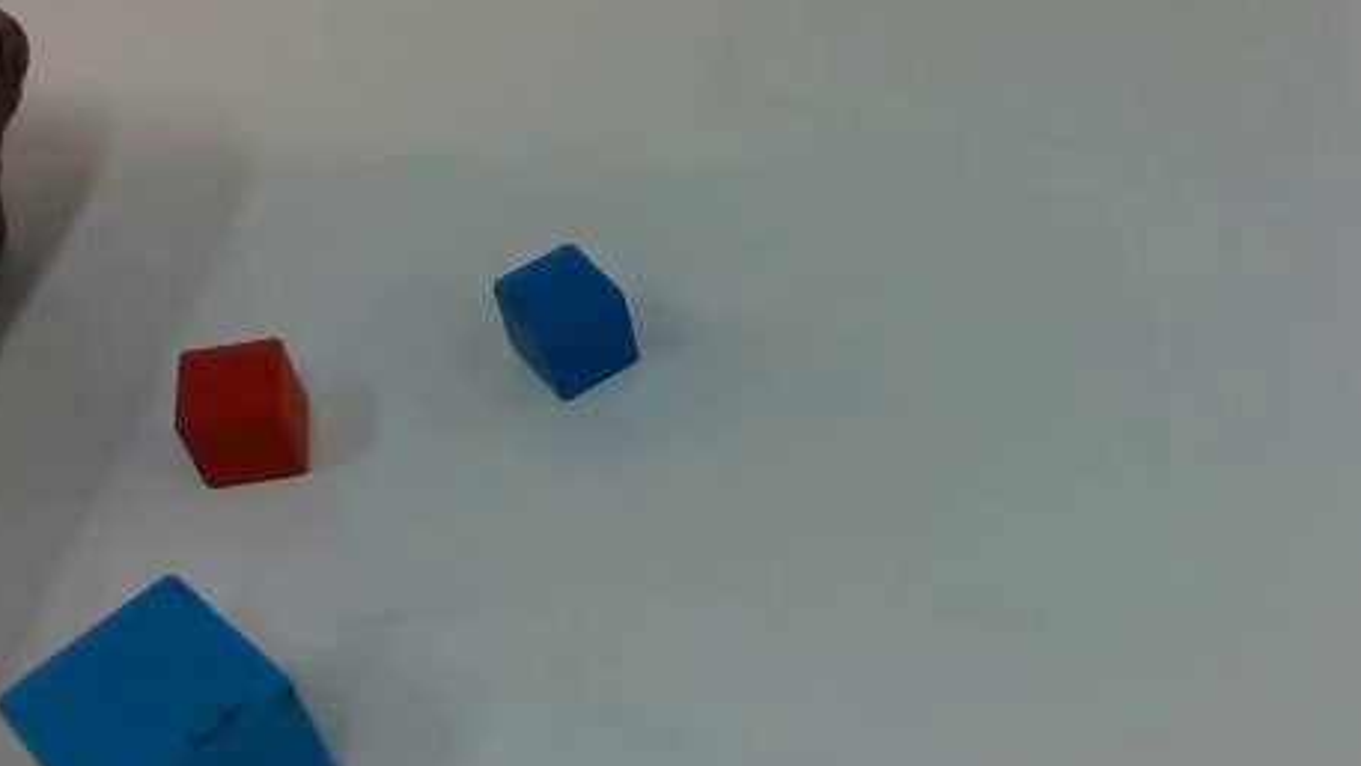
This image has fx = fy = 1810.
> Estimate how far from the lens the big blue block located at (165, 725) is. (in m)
0.413 m from the camera.
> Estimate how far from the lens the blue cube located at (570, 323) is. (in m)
0.526 m from the camera.
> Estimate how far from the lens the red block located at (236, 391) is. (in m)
0.512 m from the camera.
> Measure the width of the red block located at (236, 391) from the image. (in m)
My estimate is 0.036 m.
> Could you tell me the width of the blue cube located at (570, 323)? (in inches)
I'd estimate 1.4 in.
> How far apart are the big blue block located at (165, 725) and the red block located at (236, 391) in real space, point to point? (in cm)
Roughly 13.0 cm.
